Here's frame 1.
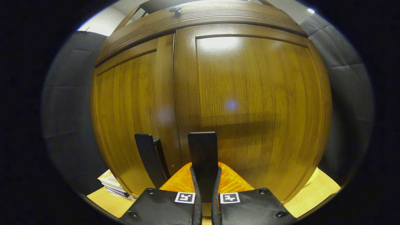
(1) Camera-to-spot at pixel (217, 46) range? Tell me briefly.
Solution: Roughly 13 centimeters from the viewpoint.
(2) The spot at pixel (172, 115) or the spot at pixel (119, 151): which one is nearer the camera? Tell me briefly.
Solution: I'd say the spot at pixel (172, 115).
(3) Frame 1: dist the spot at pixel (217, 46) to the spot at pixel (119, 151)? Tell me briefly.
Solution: ~28 centimeters
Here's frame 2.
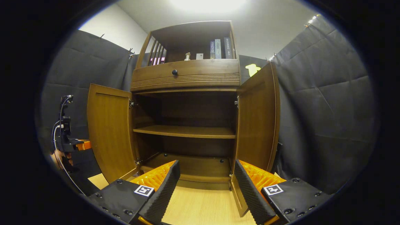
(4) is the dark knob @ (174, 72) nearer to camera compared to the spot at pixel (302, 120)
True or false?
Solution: true
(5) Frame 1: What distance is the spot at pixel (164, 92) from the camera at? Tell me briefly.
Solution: Close to 15 centimeters.
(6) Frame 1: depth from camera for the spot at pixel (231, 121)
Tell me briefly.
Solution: 14 centimeters from the camera.
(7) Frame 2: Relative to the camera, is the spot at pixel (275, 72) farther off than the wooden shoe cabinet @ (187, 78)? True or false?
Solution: false
